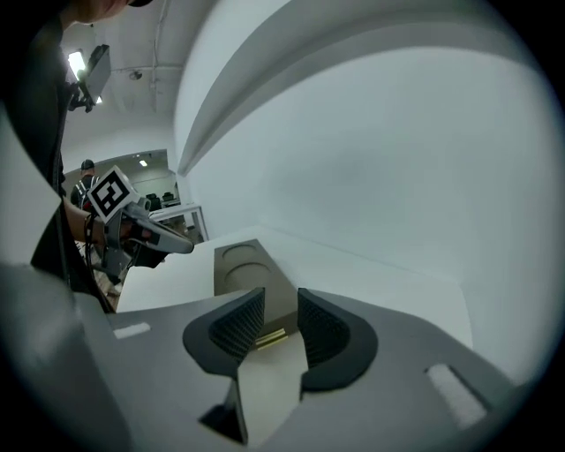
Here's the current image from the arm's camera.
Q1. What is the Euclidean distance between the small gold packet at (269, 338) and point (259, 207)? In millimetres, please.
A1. 593 millimetres.

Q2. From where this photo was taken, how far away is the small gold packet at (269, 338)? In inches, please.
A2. 5.7 inches.

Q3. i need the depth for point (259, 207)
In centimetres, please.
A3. 67.8 centimetres.

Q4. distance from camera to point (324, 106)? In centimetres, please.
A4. 30.6 centimetres.

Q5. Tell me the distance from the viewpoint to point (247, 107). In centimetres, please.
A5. 53.5 centimetres.

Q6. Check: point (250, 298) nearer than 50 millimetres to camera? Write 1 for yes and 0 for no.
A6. 0

